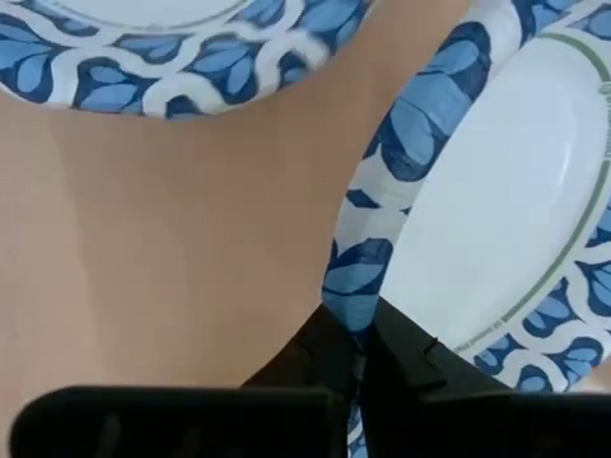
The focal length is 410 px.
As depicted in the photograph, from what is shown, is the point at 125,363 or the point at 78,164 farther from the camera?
the point at 125,363

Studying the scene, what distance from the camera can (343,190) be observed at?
0.202m

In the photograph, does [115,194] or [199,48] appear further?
[115,194]

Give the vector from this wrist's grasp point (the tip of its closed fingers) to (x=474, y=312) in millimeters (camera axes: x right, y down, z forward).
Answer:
(61, 16, 66)

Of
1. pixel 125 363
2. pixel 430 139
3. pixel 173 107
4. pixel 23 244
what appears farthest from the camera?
pixel 125 363

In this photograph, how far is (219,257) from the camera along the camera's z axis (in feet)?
0.657

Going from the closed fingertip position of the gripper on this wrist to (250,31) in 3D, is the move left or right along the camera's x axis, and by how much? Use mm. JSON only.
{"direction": "left", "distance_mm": 30}

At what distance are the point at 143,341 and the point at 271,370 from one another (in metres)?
0.163

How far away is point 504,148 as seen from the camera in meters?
0.159

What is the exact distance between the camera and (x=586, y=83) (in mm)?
147

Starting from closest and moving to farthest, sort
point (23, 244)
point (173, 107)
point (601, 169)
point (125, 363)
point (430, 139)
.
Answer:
1. point (430, 139)
2. point (173, 107)
3. point (601, 169)
4. point (23, 244)
5. point (125, 363)

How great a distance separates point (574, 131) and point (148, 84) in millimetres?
156

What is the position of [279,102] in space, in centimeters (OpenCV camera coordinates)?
(-1.2, -5.7, 18.7)

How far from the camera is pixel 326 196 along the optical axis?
202 mm

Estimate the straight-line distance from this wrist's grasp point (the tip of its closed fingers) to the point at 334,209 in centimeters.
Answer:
10.0

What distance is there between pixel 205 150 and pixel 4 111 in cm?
8.2

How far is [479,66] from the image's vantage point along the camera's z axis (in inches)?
2.82

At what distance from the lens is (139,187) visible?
0.186 meters

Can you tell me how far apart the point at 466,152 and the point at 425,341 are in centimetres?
10.6

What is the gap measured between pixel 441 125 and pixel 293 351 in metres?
0.047

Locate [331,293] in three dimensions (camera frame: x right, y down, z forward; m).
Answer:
(0.005, 0.013, 0.083)

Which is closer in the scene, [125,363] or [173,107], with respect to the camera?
[173,107]

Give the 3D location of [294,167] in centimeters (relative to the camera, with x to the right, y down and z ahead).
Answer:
(-0.5, -2.9, 19.6)

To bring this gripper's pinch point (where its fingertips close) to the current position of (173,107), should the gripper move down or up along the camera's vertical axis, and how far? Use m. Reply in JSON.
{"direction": "up", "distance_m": 0.057}

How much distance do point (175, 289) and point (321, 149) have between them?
9.8 cm

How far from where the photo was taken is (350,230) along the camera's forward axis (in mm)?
79

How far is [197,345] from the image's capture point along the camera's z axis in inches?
8.26
